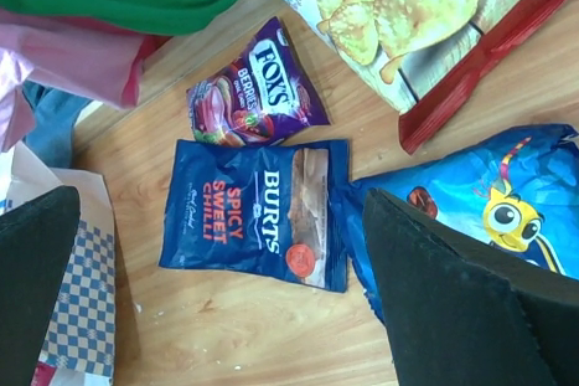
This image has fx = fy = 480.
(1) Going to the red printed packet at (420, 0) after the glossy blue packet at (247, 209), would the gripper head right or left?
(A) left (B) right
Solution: B
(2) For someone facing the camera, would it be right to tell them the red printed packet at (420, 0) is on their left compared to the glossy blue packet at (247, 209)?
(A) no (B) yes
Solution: B
